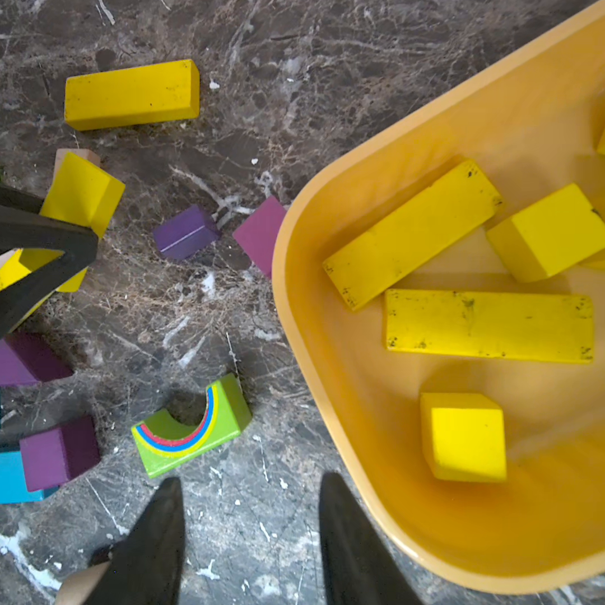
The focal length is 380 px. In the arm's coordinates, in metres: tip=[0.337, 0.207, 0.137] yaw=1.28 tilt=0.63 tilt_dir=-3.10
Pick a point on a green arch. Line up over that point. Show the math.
Green arch: pixel (203, 448)
Going straight down, the gripper lands at: (302, 403)
Gap right in the image: about -0.050 m
Gap up in the image: about -0.019 m
Image right, in the arm's axes = (cos(yaw), sin(yaw)) = (cos(1.28), sin(1.28)) = (0.287, 0.958)
Image up, in the arm's axes = (-sin(yaw), cos(yaw)) = (-0.958, 0.287)
Move = gap right * image right + gap up * image up = -0.050 * (0.287, 0.958) + (-0.019) * (-0.958, 0.287) = (0.004, -0.053) m
Goal = tip + move = (0.337, 0.207) + (0.004, -0.053) = (0.341, 0.154) m
Length of the move = sqrt(0.004^2 + (-0.053)^2) = 0.053 m
Lined up before the move (within 0.02 m)? 0.053 >= 0.02, so no
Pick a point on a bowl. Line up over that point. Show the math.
Bowl: pixel (296, 307)
Going straight down, the gripper lands at: (302, 403)
Gap right in the image: about 0.004 m
Gap up in the image: about 0.048 m
Image right, in the arm's axes = (cos(yaw), sin(yaw)) = (cos(1.28), sin(1.28)) = (0.287, 0.958)
Image up, in the arm's axes = (-sin(yaw), cos(yaw)) = (-0.958, 0.287)
Move = gap right * image right + gap up * image up = 0.004 * (0.287, 0.958) + 0.048 * (-0.958, 0.287) = (-0.045, 0.018) m
Goal = tip + move = (0.337, 0.207) + (-0.045, 0.018) = (0.292, 0.225) m
Length of the move = sqrt((-0.045)^2 + 0.018^2) = 0.048 m
Lined up before the move (within 0.02 m)? 0.048 >= 0.02, so no
